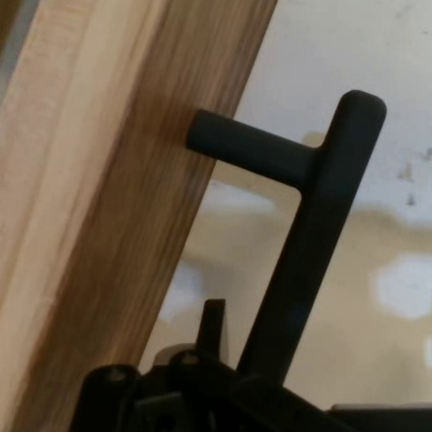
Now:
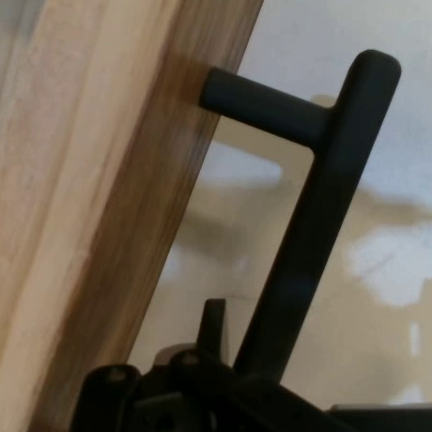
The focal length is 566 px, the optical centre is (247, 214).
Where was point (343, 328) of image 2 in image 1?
out of view
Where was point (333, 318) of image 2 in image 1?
out of view
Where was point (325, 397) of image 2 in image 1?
out of view
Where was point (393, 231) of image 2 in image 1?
out of view
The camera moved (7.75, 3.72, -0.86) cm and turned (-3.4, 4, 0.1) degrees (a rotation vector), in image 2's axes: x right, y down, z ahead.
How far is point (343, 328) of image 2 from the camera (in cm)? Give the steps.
Same point in image 1: out of view, so can't triangulate
Depth ≈ 24.0 cm
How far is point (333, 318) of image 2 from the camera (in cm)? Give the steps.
Same point in image 1: out of view, so can't triangulate
Depth ≈ 24.0 cm
